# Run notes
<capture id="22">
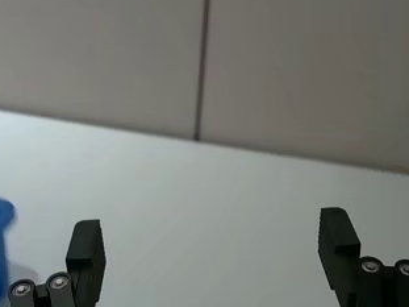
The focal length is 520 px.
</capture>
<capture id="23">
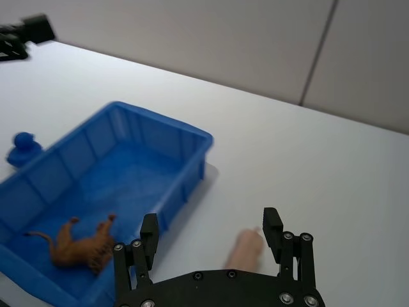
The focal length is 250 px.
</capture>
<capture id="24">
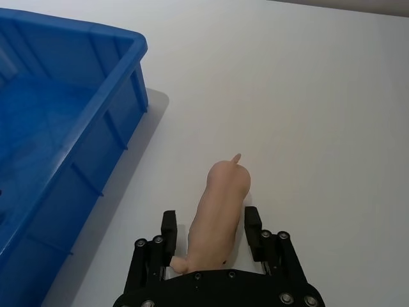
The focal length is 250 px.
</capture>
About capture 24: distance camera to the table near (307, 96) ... 27 centimetres
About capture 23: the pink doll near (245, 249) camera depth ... 26 centimetres
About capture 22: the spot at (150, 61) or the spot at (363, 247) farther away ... the spot at (150, 61)
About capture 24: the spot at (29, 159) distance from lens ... 22 centimetres
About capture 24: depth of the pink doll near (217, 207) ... 16 centimetres
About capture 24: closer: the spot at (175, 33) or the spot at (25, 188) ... the spot at (25, 188)
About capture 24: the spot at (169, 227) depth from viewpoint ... 16 centimetres
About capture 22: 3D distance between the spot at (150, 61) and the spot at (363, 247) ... 29 centimetres
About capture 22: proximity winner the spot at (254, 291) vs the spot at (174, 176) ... the spot at (254, 291)
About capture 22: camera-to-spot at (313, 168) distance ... 57 centimetres
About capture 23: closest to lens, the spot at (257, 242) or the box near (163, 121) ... the spot at (257, 242)
